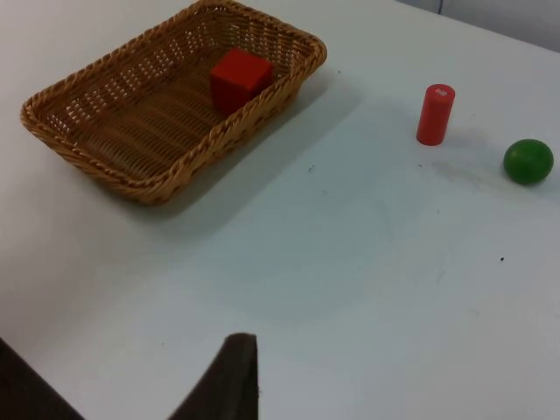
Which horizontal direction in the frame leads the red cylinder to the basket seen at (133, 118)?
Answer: Left.
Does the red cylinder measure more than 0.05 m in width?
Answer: No.
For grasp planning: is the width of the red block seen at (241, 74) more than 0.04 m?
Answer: Yes.
